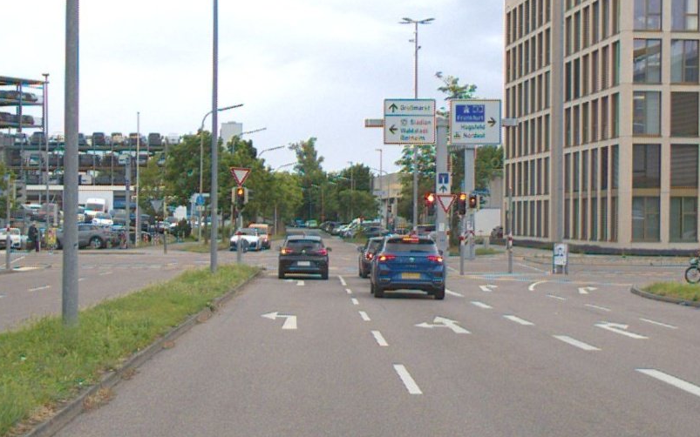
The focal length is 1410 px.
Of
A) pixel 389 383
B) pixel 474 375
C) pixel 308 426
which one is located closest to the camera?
pixel 308 426

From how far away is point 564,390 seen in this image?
46.0 ft

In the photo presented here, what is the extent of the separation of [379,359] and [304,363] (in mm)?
1130

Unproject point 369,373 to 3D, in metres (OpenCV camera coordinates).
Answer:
(0.21, 1.62, 15.41)

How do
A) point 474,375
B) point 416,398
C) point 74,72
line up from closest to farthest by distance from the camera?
1. point 416,398
2. point 474,375
3. point 74,72

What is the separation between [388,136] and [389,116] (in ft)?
2.47

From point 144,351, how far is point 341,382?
2866mm

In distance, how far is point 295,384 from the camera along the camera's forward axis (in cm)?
1410

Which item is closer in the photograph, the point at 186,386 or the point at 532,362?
the point at 186,386

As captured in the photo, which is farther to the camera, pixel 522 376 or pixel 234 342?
pixel 234 342

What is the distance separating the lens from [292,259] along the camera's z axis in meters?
47.5

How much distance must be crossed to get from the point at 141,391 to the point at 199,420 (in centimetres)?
207

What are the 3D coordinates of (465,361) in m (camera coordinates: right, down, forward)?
(1.40, 1.66, 17.11)

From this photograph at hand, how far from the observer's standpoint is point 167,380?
14.2m

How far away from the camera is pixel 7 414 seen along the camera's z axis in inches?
374

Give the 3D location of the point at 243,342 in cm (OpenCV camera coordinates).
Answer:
(-147, 163, 1933)

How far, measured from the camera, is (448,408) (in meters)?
12.4

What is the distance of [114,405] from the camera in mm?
12166

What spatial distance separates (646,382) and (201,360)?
199 inches

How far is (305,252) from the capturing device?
4745cm

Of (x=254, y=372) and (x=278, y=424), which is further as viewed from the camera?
(x=254, y=372)

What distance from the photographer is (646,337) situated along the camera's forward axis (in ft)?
74.0

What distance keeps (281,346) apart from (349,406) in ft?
20.8
